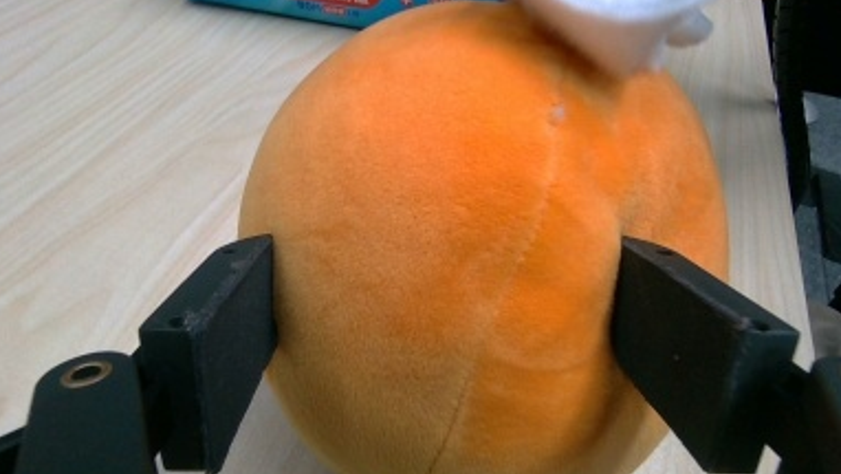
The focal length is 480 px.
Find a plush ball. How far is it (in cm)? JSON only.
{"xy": [465, 162], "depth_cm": 7.6}
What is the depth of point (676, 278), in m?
0.072
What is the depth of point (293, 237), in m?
0.086
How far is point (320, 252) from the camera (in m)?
0.082
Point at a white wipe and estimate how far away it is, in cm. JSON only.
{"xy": [621, 12], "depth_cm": 7.7}
